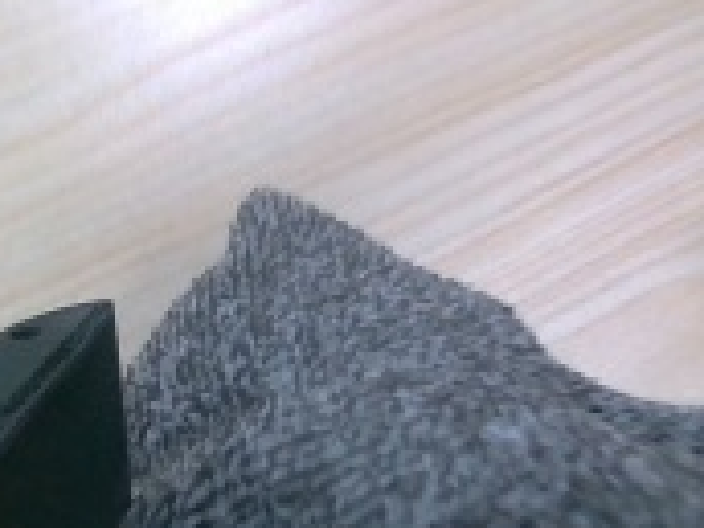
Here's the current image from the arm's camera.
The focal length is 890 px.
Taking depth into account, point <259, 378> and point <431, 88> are 9 cm apart.
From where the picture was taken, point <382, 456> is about 14 cm away.
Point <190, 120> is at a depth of 20 cm.
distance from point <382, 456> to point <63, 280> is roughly 8 cm
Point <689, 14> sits 22 cm from the camera.
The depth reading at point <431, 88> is 21 cm.
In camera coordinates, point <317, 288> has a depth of 17 cm.
